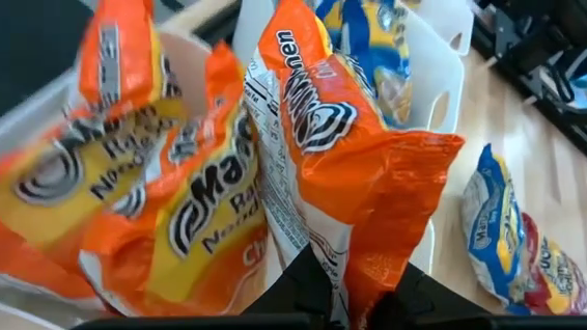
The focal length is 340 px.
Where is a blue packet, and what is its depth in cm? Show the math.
Pixel: (492, 221)
Edges: (466, 237), (521, 225)
Span in pixels = sqrt((521 - 466)^2 + (237 - 225)^2) = 56 px
Actual span ≈ 5.6 cm
Distance = focal length * actual span / span in pixels = 340 * 5.6 / 56 = 34.0 cm
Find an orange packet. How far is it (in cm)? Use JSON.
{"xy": [174, 247], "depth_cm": 10.4}
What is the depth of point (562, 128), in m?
0.64
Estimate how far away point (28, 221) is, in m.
0.10
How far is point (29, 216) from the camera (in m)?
0.10
